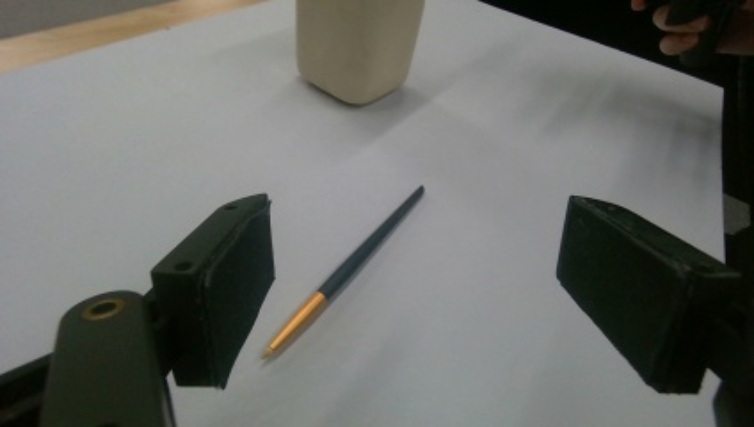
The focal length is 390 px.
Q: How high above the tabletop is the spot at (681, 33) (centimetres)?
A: ~7.9 cm
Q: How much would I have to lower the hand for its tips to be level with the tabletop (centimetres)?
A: ~10.0 cm
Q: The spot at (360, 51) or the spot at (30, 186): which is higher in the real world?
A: the spot at (360, 51)
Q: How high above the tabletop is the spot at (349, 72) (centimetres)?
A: ~3.4 cm
